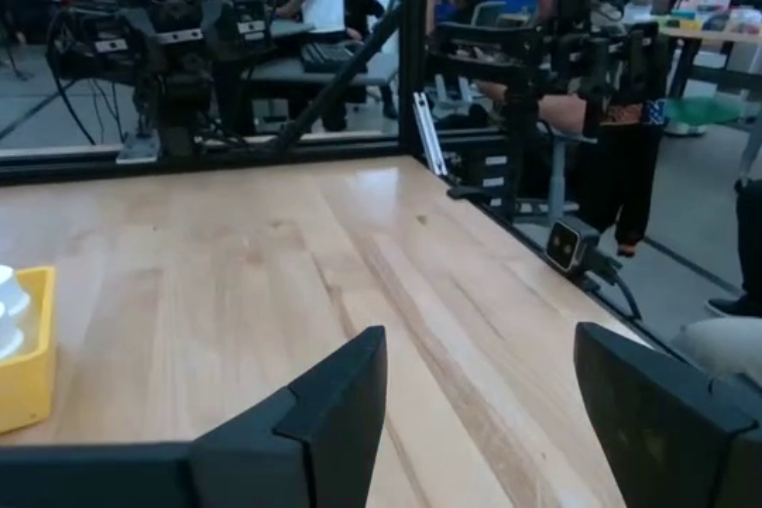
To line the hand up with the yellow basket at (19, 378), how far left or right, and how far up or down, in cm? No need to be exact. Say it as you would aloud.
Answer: left by twenty-five centimetres, down by ten centimetres
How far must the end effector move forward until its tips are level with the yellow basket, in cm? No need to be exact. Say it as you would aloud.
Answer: twelve centimetres
